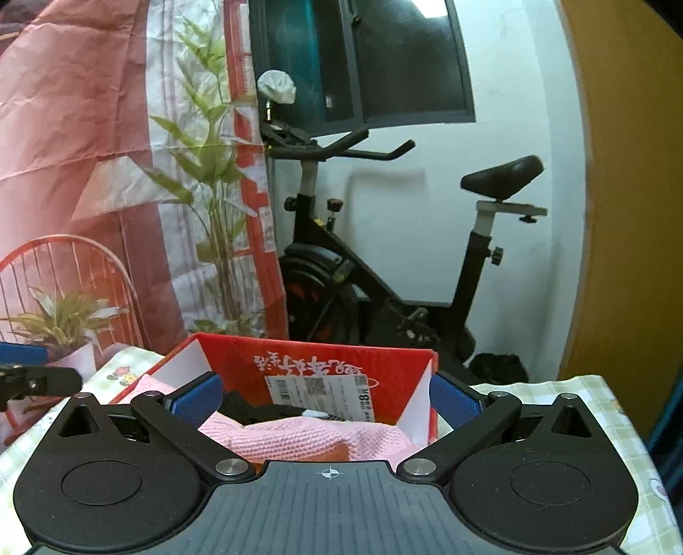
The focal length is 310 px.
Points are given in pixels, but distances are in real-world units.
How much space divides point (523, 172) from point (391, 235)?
2.188 feet

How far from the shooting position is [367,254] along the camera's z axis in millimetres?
1328

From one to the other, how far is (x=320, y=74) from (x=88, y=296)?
144.1cm

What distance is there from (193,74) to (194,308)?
0.667m

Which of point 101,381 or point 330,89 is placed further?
point 330,89

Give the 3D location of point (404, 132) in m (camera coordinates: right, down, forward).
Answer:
(0.294, -0.630, 1.071)

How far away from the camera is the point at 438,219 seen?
3.678 feet

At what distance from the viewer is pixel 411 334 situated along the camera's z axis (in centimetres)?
80.7

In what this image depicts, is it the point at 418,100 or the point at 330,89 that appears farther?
the point at 330,89

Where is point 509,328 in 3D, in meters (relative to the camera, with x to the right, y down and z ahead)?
(0.719, 0.118, 1.108)

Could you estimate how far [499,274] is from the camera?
1065 mm

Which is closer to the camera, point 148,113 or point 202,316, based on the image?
point 148,113

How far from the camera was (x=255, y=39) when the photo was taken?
128.0cm

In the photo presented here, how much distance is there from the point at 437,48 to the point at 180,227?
1.213 m

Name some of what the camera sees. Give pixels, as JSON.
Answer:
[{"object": "pink cloth", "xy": [299, 440]}]

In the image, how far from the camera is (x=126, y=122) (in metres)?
0.550

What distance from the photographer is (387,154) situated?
3.485ft

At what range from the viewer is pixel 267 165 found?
1000mm
